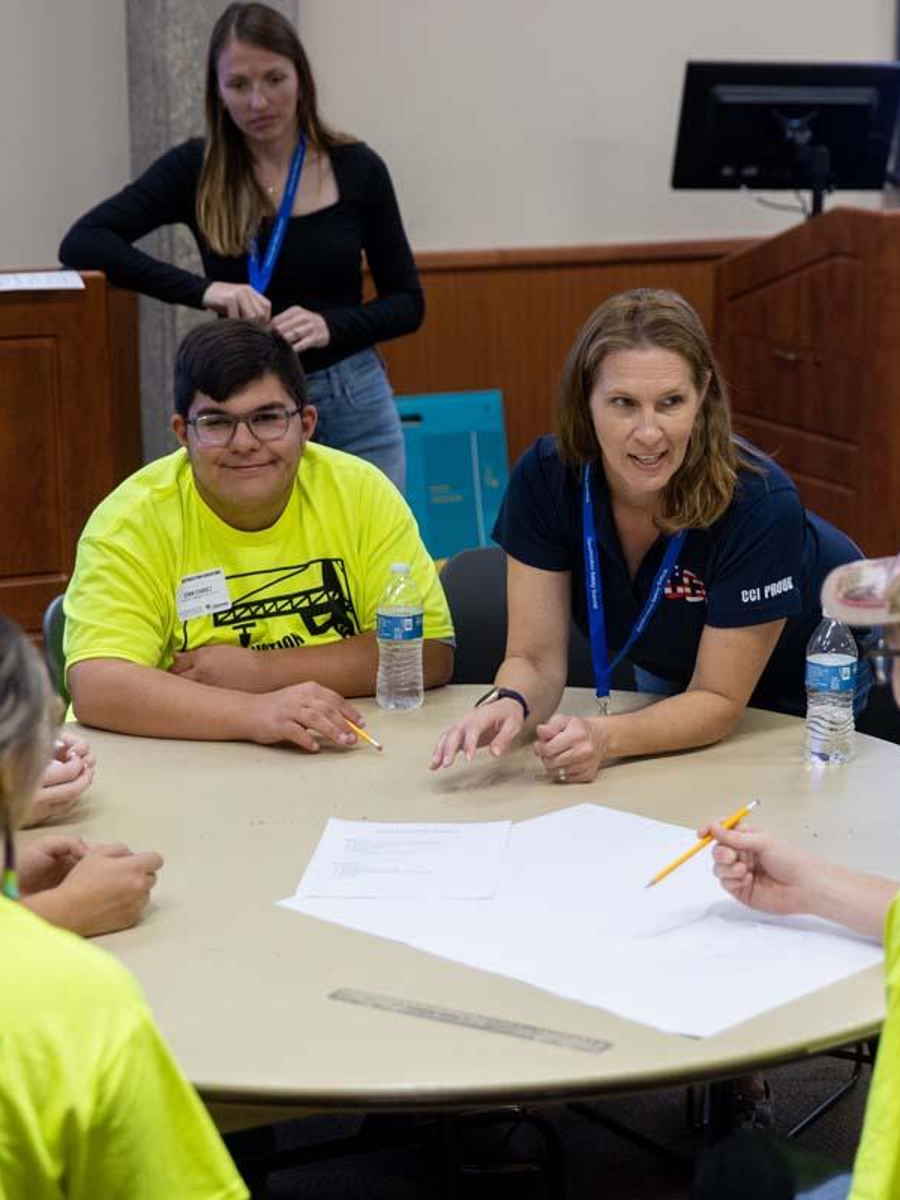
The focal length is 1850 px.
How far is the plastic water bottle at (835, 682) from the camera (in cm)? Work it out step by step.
Edges: (834, 619), (827, 765)
True size ≈ 21.3 cm
Size in the image = √((834 - 827)² + (765 - 619)²) = 146 px
Depth = focal length · true size / size in the image = 1850 · 21.3 / 146 = 269.9 cm
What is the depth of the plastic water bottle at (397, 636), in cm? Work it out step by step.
Edges: (400, 562), (399, 710)
True size ≈ 23.6 cm
Size in the image = √((400 - 399)² + (710 - 562)²) = 148 px
Depth = focal length · true size / size in the image = 1850 · 23.6 / 148 = 295.0 cm
